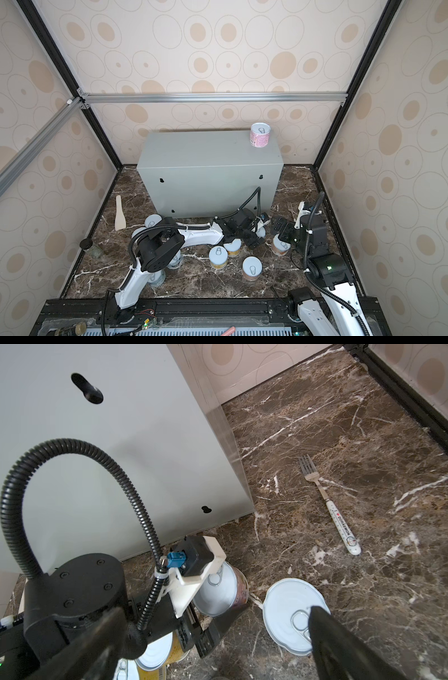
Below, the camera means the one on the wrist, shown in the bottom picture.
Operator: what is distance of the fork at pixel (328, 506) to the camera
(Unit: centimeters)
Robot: 30.3
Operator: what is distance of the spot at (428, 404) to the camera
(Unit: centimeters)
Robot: 36.2
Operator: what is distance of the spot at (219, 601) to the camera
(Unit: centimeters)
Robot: 26.3
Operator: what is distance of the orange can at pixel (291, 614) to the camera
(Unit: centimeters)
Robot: 22.6
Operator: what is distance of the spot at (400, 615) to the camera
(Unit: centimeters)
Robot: 23.6
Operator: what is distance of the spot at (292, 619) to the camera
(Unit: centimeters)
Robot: 22.3
